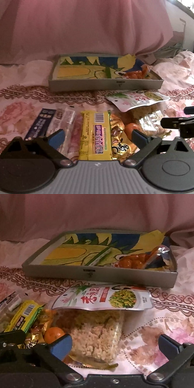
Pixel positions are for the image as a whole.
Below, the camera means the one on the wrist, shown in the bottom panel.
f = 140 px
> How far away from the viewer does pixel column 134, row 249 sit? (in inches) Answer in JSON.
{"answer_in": 15.5}
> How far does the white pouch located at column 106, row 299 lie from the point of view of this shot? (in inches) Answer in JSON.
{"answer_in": 8.1}
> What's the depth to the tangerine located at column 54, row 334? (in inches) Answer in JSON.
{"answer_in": 7.4}
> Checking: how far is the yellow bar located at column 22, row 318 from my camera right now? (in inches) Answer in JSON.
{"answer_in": 8.2}
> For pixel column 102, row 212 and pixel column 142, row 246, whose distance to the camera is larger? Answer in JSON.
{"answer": "pixel column 102, row 212"}
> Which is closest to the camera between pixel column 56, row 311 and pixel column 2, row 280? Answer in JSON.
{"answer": "pixel column 56, row 311"}
